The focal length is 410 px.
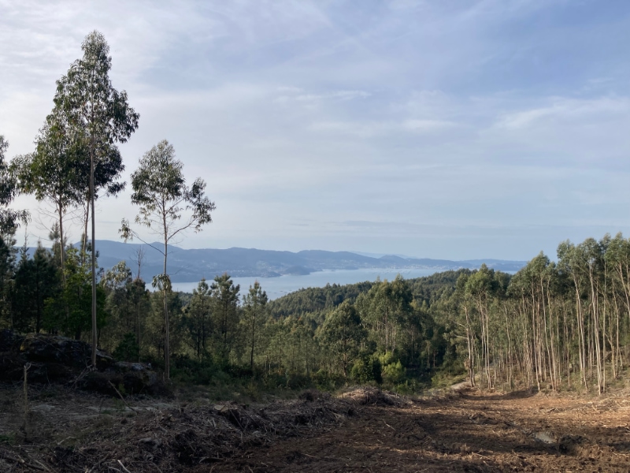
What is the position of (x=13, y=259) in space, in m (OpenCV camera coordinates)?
(-16.68, 1.29, 22.84)

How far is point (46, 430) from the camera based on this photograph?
7234 mm

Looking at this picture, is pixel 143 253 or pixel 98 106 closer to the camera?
pixel 98 106

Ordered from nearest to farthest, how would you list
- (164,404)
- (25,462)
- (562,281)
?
(25,462)
(164,404)
(562,281)

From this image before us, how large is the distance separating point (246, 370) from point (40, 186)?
1359 cm

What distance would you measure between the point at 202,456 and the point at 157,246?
13.2 metres

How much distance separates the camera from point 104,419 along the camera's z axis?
25.2 ft

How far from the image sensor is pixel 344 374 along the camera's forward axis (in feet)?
104

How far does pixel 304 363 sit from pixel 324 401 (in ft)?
110

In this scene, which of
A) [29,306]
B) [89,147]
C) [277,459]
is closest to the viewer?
[277,459]

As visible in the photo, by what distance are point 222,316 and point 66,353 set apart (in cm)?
1657

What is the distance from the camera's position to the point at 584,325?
34344mm

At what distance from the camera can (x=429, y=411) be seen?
451 inches

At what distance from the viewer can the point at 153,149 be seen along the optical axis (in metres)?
16.9

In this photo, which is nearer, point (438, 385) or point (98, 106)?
point (98, 106)

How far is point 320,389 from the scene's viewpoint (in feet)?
65.5

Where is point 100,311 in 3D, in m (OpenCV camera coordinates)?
(-9.01, 3.16, 17.31)

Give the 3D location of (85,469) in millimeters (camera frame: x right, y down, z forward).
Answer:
(-2678, 2715, 4812)

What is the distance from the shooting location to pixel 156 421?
6367 millimetres

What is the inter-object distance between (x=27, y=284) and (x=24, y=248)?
314 inches

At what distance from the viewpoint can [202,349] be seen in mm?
29891

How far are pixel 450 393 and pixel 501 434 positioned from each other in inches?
602

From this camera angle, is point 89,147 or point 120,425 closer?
point 120,425
